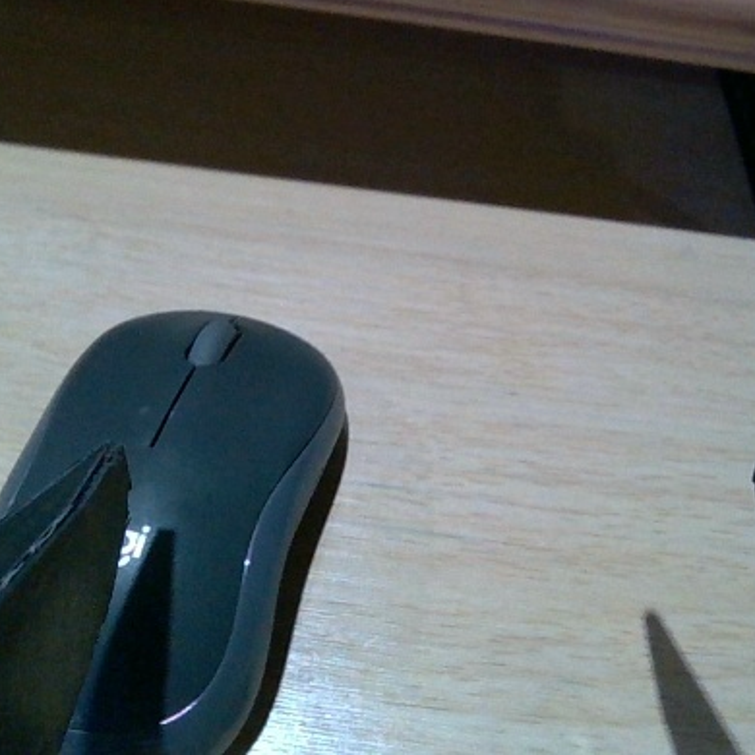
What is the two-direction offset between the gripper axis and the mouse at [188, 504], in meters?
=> It's 0.039m left and 0.025m down.
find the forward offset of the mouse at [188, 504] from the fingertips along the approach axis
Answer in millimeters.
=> The mouse at [188, 504] is 19mm ahead.
